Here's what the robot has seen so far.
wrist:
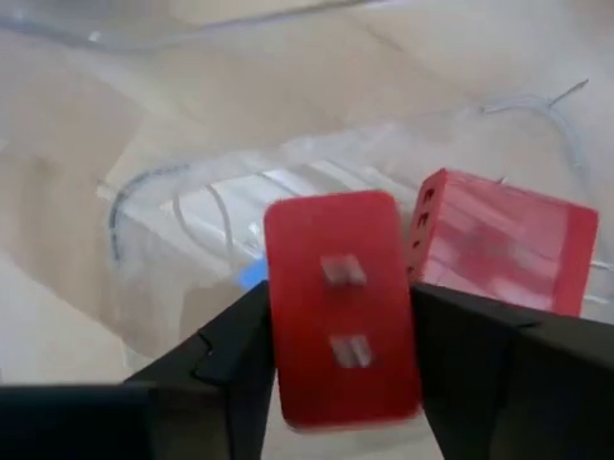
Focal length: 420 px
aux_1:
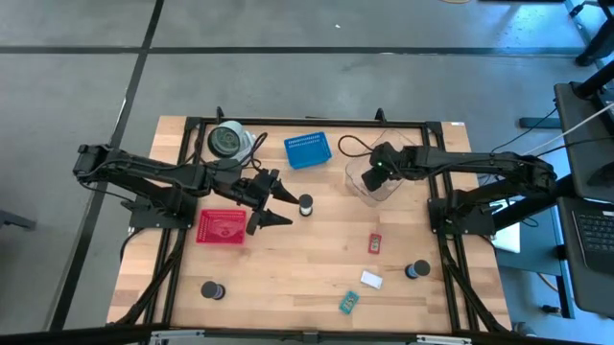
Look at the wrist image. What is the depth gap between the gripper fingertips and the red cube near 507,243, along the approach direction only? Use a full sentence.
Depth-wise, along the approach, the red cube near 507,243 lies in front of the fingers by 27 millimeters.
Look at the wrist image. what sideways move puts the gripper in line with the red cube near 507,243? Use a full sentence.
In the left-right direction, the red cube near 507,243 is displaced from the claw by 56 millimeters right.
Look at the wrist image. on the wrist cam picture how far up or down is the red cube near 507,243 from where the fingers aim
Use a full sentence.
On the wrist cam picture, the red cube near 507,243 is away from where the fingers aim, vertically, by 4 millimeters up.
